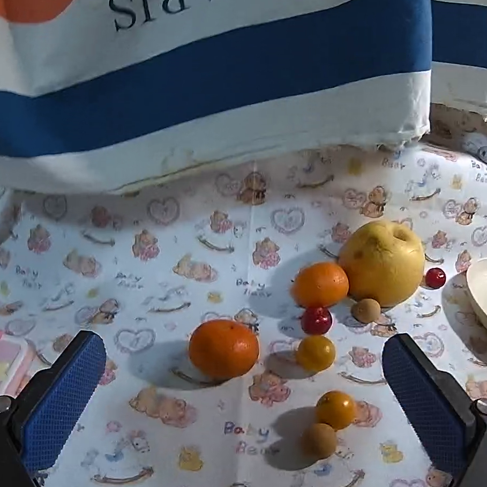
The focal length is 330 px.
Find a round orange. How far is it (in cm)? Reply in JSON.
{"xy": [223, 349], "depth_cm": 21.4}
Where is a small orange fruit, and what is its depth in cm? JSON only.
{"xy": [334, 409], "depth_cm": 18.2}
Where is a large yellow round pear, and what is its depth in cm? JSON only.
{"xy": [381, 259], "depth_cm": 27.8}
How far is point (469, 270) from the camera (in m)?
0.319
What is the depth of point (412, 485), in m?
0.144
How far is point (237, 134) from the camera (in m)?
0.248
